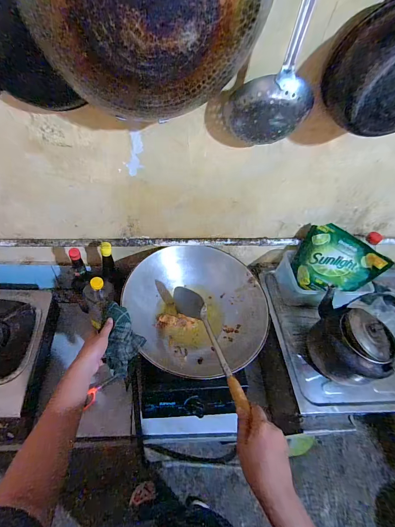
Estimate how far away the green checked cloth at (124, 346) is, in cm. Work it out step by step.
Opposite edges: (113, 302), (113, 381)
Physical size ≈ 18.3 cm
Size in the image = 381 - 302 = 79 px
Focal length ≈ 270 px
Depth = focal length × physical size / size in the image = 270 × 18.3 / 79 = 62.5 cm
